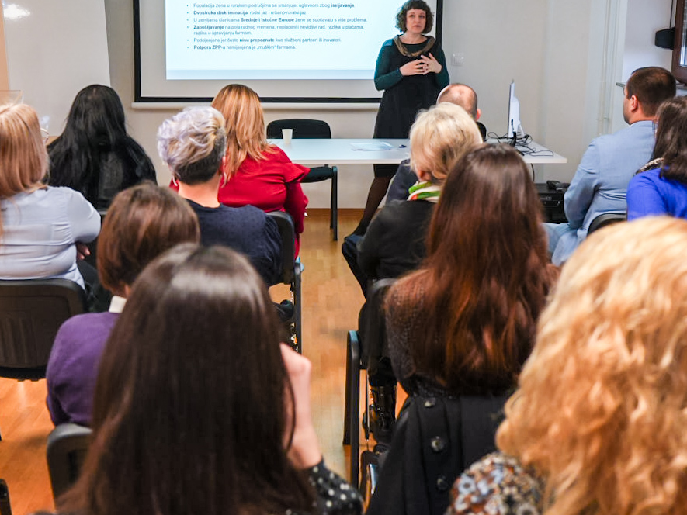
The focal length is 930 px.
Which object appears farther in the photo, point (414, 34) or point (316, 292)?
point (414, 34)

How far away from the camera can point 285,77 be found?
23.0ft

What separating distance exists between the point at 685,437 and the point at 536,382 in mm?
167

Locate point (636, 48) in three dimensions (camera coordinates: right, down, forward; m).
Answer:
(1.87, -1.34, 6.10)

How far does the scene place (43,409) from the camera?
11.8 feet

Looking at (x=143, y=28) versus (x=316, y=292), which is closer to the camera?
(x=316, y=292)

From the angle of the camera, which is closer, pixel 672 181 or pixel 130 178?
pixel 672 181

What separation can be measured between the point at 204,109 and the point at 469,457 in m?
1.69

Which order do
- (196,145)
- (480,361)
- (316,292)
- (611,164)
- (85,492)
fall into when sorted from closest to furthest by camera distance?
(85,492) < (480,361) < (196,145) < (611,164) < (316,292)

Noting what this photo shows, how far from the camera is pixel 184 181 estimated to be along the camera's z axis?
2849 millimetres

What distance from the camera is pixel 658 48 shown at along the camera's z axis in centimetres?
610

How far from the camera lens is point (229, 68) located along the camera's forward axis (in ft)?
22.9

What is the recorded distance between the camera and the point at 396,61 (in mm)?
6109

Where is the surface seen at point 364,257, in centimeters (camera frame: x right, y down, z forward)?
(6, 0, 280)

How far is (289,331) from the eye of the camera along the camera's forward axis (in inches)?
129

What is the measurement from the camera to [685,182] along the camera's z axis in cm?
293

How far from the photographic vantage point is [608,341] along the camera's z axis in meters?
0.94

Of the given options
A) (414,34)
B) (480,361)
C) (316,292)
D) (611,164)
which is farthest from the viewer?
(414,34)

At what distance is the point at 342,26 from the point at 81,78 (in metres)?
1.96

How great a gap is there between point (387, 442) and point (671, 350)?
1.63m

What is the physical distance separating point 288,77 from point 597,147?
372 cm

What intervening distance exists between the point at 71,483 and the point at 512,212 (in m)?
0.96

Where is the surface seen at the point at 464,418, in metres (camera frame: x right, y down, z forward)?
(0.21, 0.28, 1.67)
